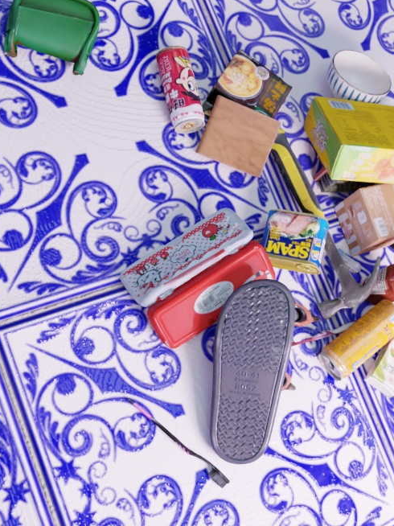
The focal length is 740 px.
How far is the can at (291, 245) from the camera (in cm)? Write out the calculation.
Edge pixels: (263, 234), (324, 245)
Physical size ≈ 9.8 cm
Apparent size = √((324 − 263)² + (245 − 234)²) = 62 px
Distance = focal length × physical size / apparent size = 740 × 9.8 / 62 = 117.0 cm
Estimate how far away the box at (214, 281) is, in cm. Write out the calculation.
Edge pixels: (147, 317), (260, 243)
Physical size ≈ 19.9 cm
Apparent size = √((260 − 147)² + (317 − 243)²) = 135 px
Distance = focal length × physical size / apparent size = 740 × 19.9 / 135 = 109.1 cm
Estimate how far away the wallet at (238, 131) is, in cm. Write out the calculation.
Edge pixels: (206, 124), (270, 151)
Physical size ≈ 11.3 cm
Apparent size = √((270 − 206)² + (151 − 124)²) = 69 px
Distance = focal length × physical size / apparent size = 740 × 11.3 / 69 = 121.2 cm
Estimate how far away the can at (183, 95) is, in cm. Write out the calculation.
Edge pixels: (169, 46), (192, 132)
Physical size ≈ 14.4 cm
Apparent size = √((192 − 169)² + (132 − 46)²) = 89 px
Distance = focal length × physical size / apparent size = 740 × 14.4 / 89 = 119.7 cm
